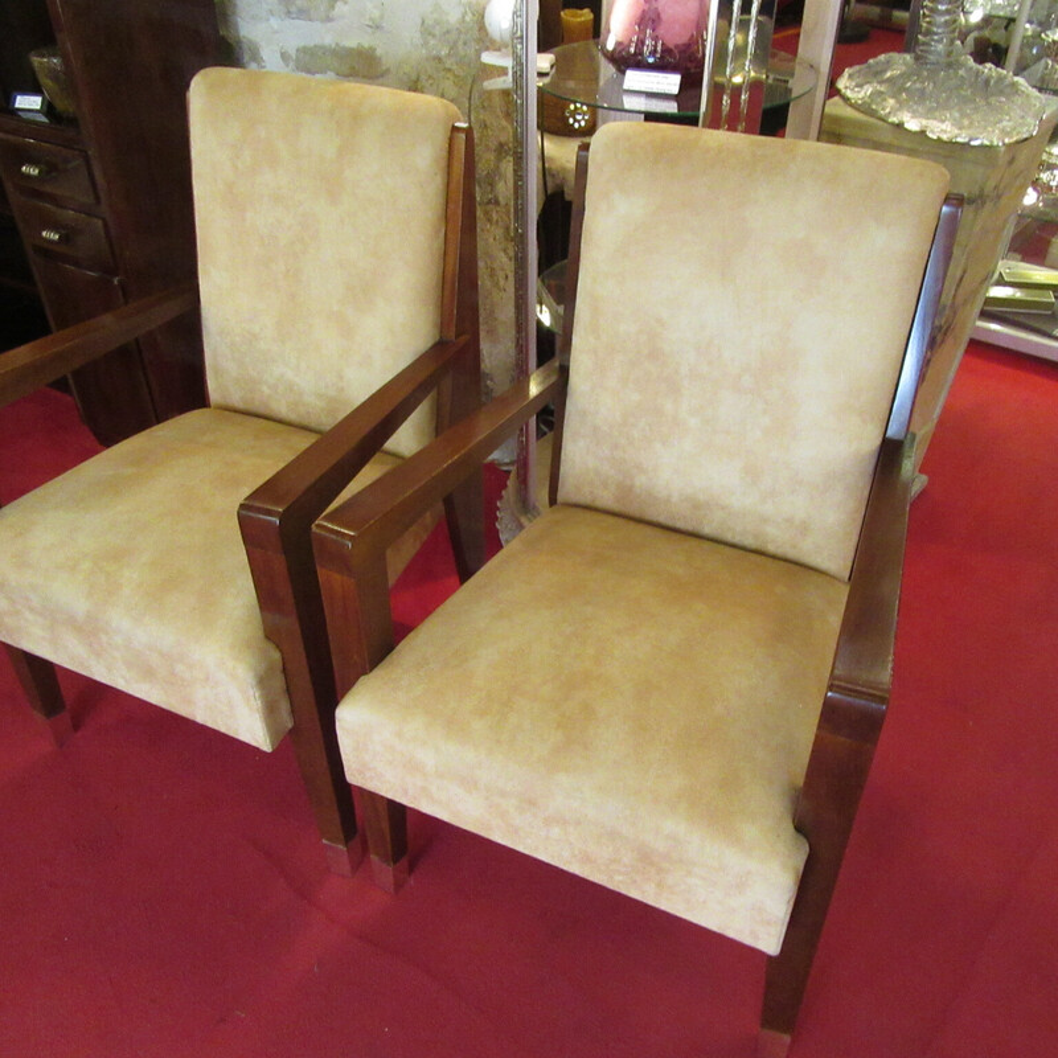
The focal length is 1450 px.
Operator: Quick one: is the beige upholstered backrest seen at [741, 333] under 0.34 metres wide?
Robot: No.
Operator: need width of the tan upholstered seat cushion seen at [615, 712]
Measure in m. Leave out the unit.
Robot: 0.48
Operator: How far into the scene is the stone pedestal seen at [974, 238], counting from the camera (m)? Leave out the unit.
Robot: 2.16
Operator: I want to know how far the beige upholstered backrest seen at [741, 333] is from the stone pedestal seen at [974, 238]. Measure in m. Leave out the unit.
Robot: 0.66
